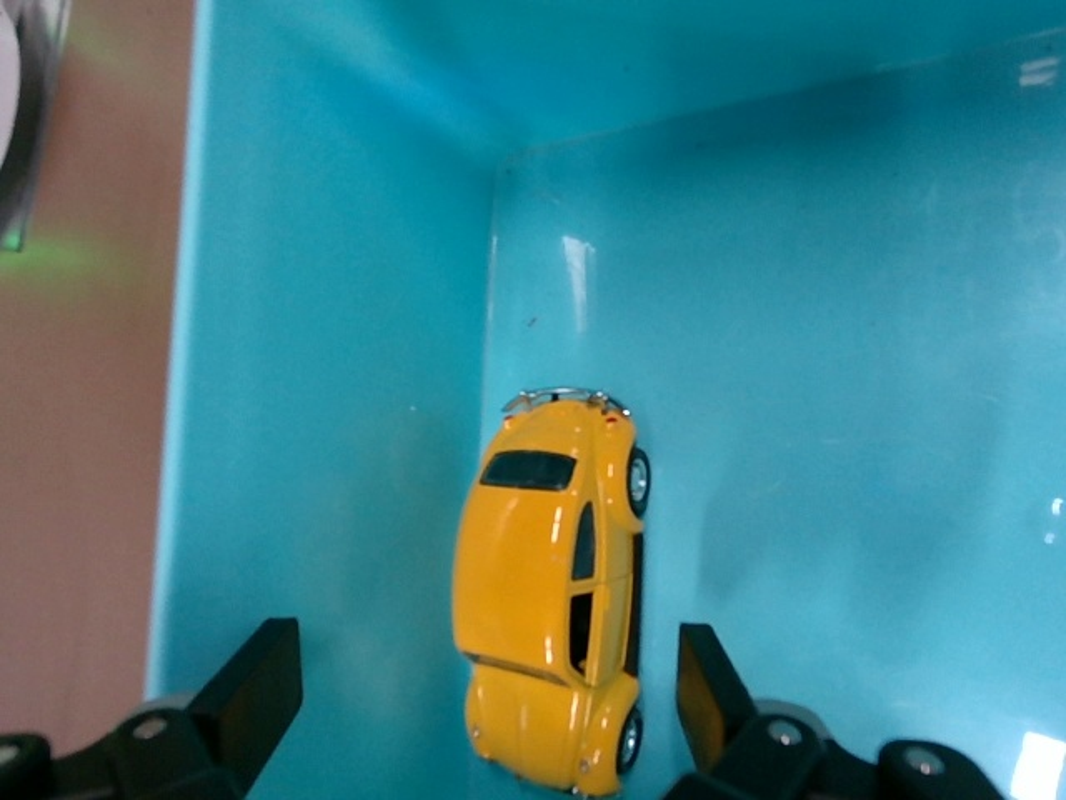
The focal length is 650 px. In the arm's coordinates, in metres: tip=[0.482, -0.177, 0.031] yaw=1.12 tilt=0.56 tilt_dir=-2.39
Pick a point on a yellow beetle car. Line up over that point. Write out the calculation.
Yellow beetle car: at (550, 594)
Where the gripper would land: (494, 637)
Error right in the image ≈ 0.016 m
Error up in the image ≈ 0.012 m
Image right, in the arm's axes = (cos(yaw), sin(yaw)) = (cos(1.12), sin(1.12)) = (0.436, 0.900)
Image up, in the arm's axes = (-sin(yaw), cos(yaw)) = (-0.900, 0.436)
Move = error right × image right + error up × image up = 0.016 × (0.436, 0.900) + 0.012 × (-0.900, 0.436) = (-0.004, 0.020) m
Goal = tip + move = (0.482, -0.177) + (-0.004, 0.020) = (0.478, -0.157) m
Distance to move = √((-0.004)² + 0.020²) = 0.02040 m
Lined up to begin with (within 0.02 m)? 0.02040 ≥ 0.02, so no
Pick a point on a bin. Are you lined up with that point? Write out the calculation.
Bin: at (318, 334)
Where the gripper would land: (494, 637)
Error right in the image ≈ -0.029 m
Error up in the image ≈ 0.077 m
Image right, in the arm's axes = (cos(yaw), sin(yaw)) = (cos(1.12), sin(1.12)) = (0.436, 0.900)
Image up, in the arm's axes = (-sin(yaw), cos(yaw)) = (-0.900, 0.436)
Move = error right × image right + error up × image up = -0.029 × (0.436, 0.900) + 0.077 × (-0.900, 0.436) = (-0.082, 0.007) m
Goal = tip + move = (0.482, -0.177) + (-0.082, 0.007) = (0.400, -0.170) m
Distance to move = √((-0.082)² + 0.007²) = 0.082 m
Lined up (within 0.02 m)? 0.082 ≥ 0.02, so no
